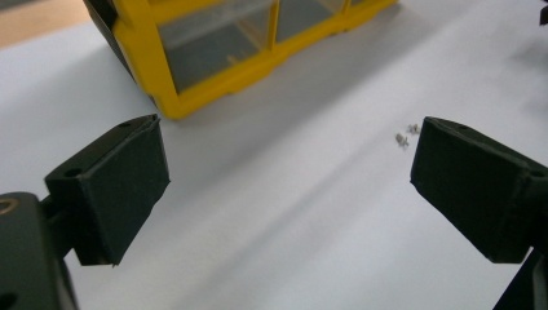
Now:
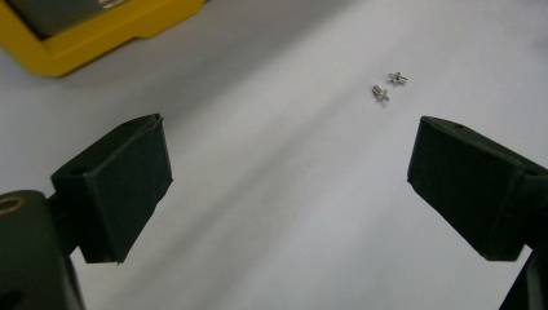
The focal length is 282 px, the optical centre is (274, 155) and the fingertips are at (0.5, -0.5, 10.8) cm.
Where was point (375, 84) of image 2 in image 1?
[398, 132]
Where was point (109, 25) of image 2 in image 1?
[217, 84]
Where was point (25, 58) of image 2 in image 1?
[168, 106]
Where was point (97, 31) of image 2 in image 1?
[210, 89]
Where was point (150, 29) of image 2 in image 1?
[237, 86]
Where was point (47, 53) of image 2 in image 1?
[179, 103]
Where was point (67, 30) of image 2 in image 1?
[192, 87]
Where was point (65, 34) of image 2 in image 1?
[190, 90]
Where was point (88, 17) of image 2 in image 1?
[205, 78]
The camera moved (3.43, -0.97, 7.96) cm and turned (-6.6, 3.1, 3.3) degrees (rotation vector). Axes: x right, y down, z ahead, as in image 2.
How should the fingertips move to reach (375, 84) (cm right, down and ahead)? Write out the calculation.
Same point in image 1: (398, 132)
Lens distortion: small
Corrected for the turn = (398, 132) rotated by (6.6, -3.1, -3.3) degrees = (380, 93)
Disparity in y = 93 − 84 = 9 px, too small to triangulate
Estimated depth ≈ 22.9 cm
Right of the camera = (x − centre x) × depth ÷ focal length = (375 − 274) × 22.9 ÷ 282 = 8.2 cm
Down from the camera = (y − centre y) × depth ÷ focal length = (84 − 155) × 22.9 ÷ 282 = -5.8 cm
Offset = (right, down, depth) − fingertips = (8.2, -5.8, 22.9) − (0.5, -0.5, 10.8) = (7.7, -5.3, 12.1) cm
If I closed now, would that point be between the fingertips? no
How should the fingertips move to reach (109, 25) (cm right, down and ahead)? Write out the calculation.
Same point in image 1: (217, 84)
Lens distortion: small
Corrected for the turn = (217, 84) rotated by (6.6, -3.1, -3.3) degrees = (193, 51)
Disparity in x = 193 − 109 = 84 px
Pixels from centre = 193 − 274 = -81 px
Depth = (focal length × move right − pixels from centre × move ahead) ÷ disparity = (282 × 3.43 − (-81) × 7.96) ÷ 84 = (967.26 − (-644.76)) ÷ 84 = 1612.02 ÷ 84 = 19.2 cm
Right of the camera ≈ -11.4 cm
Down from the camera ≈ -9.0 cm
Offset = (right, down, depth) − fingertips = (-11.4, -9.0, 19.2) − (0.5, -0.5, 10.8) = (-11.9, -8.5, 8.4) cm
If I closed now, would that point be between the fingertips? no
